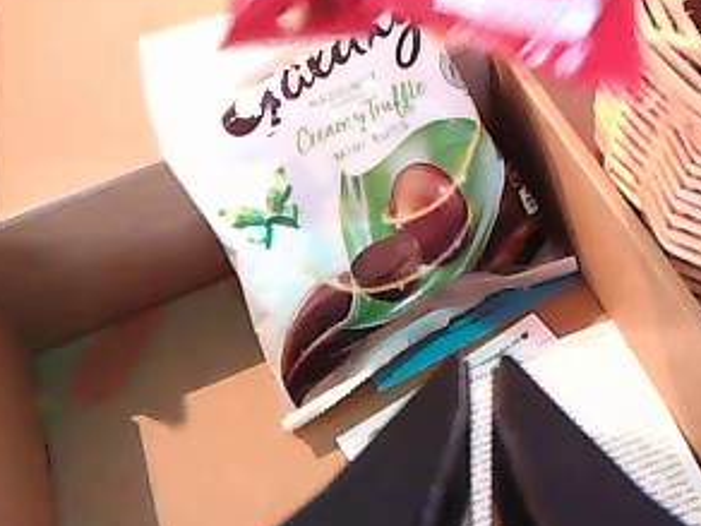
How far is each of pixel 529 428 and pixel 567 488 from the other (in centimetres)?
1.3

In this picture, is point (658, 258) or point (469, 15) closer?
point (469, 15)

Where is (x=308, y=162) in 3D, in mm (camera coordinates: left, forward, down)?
(14, 352, -33)

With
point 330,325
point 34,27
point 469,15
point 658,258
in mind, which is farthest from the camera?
point 34,27

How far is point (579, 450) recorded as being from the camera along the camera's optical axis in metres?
0.10

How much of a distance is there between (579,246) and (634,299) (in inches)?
1.55

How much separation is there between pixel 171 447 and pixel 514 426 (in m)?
0.28

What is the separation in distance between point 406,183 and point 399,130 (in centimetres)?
1.7

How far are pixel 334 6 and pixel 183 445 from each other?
18.1cm

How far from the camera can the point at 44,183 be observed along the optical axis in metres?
0.46

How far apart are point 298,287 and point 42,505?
0.336 ft

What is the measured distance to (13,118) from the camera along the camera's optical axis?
0.49 m

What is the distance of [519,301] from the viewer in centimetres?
37.8

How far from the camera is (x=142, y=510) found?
36.4 cm

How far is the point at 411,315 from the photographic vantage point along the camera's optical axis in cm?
36.4

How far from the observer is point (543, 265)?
371mm

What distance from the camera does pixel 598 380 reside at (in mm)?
352

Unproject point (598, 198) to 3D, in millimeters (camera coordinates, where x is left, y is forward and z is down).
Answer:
(-74, 319, -19)

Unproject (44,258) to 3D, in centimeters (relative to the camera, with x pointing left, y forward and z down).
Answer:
(10.2, 37.9, -0.2)

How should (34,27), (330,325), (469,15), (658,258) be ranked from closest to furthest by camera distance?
(469,15), (658,258), (330,325), (34,27)

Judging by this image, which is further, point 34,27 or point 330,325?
point 34,27

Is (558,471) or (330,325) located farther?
(330,325)

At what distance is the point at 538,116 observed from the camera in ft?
1.15
